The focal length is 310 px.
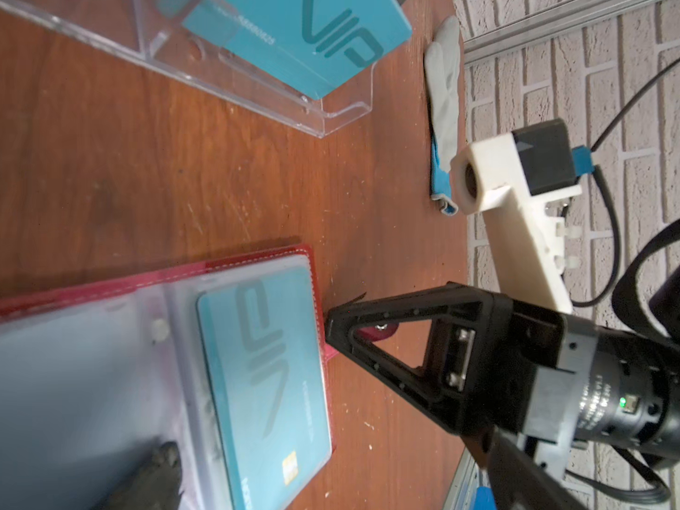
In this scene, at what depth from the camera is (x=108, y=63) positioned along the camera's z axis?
3.47 inches

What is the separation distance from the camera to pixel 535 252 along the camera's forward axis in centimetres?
14.3

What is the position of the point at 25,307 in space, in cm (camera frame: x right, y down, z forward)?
(-7.1, 1.1, 6.9)

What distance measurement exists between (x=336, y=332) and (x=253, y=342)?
0.200 ft

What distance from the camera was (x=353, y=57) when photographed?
147mm

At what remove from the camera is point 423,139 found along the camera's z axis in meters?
0.36

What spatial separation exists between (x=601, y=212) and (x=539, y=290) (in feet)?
1.79

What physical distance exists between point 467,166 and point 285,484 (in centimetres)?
15.6

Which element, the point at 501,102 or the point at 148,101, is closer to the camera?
the point at 148,101

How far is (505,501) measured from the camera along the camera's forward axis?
82 mm

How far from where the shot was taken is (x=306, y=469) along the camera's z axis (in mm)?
132

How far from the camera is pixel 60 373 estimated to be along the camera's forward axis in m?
0.07

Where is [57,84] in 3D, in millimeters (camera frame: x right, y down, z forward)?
(-69, -39, 78)

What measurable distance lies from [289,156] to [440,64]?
30.8cm

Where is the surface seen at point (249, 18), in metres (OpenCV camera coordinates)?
(-0.031, -0.075, 0.111)

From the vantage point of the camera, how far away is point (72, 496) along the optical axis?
0.07 metres

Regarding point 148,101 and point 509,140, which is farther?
point 509,140

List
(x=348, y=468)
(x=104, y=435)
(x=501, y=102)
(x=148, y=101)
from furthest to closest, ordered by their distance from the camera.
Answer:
(x=501, y=102)
(x=348, y=468)
(x=148, y=101)
(x=104, y=435)

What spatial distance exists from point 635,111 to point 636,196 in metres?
0.13

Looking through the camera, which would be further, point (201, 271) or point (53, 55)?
point (201, 271)

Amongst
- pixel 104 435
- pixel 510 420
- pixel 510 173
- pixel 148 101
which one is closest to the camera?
pixel 104 435

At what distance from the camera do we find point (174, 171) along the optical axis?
0.335 ft

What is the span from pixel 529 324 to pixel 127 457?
0.15 metres
